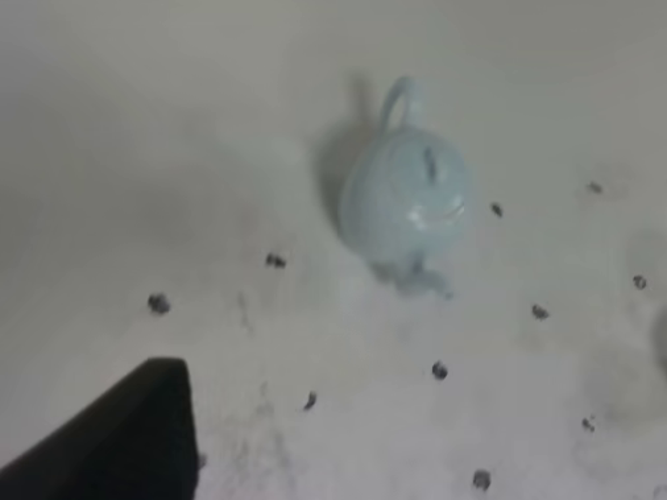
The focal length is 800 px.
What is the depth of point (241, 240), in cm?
43.9
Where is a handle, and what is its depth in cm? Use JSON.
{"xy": [405, 89], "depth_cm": 44.9}
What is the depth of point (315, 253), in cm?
45.3
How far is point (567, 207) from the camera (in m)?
0.543
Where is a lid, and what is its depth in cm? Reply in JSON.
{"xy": [426, 170], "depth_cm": 41.2}
